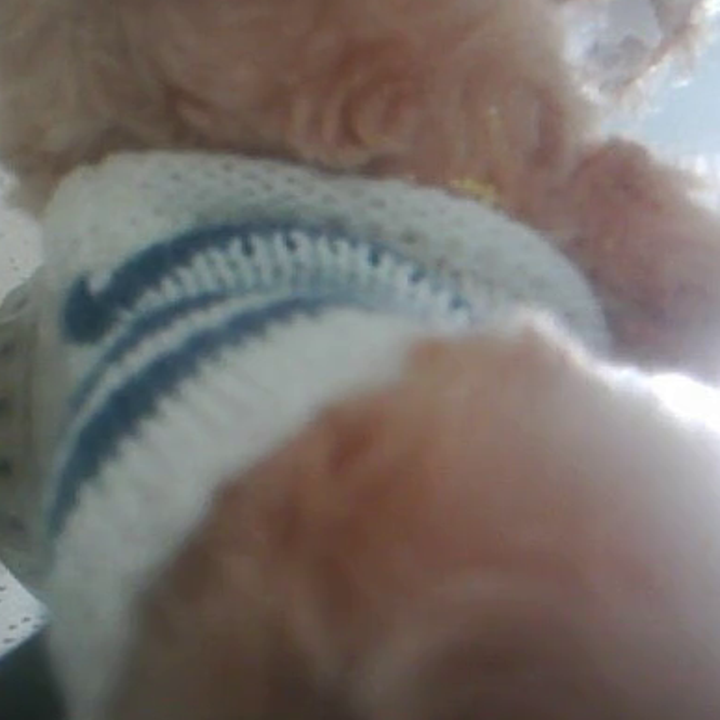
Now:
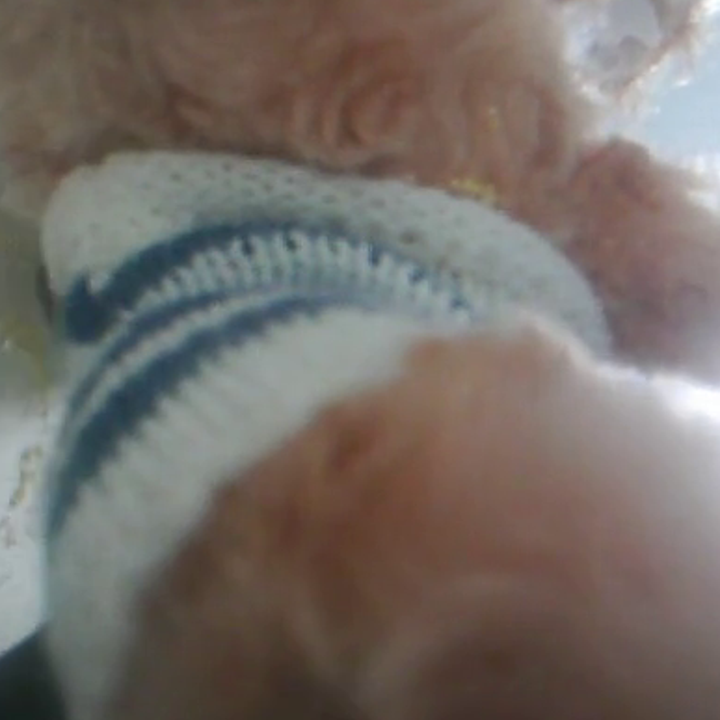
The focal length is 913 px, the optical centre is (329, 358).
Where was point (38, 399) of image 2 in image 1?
out of view
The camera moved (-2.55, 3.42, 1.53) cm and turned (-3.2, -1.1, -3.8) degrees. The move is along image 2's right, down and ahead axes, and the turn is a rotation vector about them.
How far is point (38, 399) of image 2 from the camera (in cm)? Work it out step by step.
Same point in image 1: out of view, so can't triangulate
Depth: about 28.0 cm
